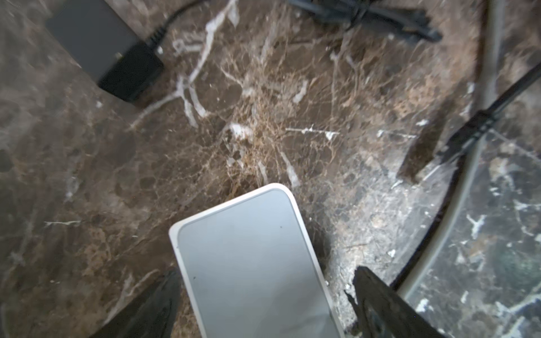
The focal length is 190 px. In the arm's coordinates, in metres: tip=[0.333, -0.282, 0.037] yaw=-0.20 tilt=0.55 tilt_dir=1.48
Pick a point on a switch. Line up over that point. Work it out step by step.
Switch: pixel (249, 263)
Where the gripper would land: (267, 270)
Offset right in the image ≈ -0.010 m
Offset up in the image ≈ 0.003 m
Image right, in the arm's axes = (cos(yaw), sin(yaw)) = (cos(-0.20), sin(-0.20)) = (0.980, -0.199)
Image up, in the arm's axes = (-sin(yaw), cos(yaw)) = (0.199, 0.980)
Move = offset right * image right + offset up * image up = -0.010 * (0.980, -0.199) + 0.003 * (0.199, 0.980) = (-0.009, 0.005) m
Target = tip + move = (0.333, -0.282) + (-0.009, 0.005) = (0.324, -0.277) m
Length of the move = sqrt((-0.009)^2 + 0.005^2) = 0.010 m
Already lined up (within 0.02 m)? 0.010 < 0.02, so yes
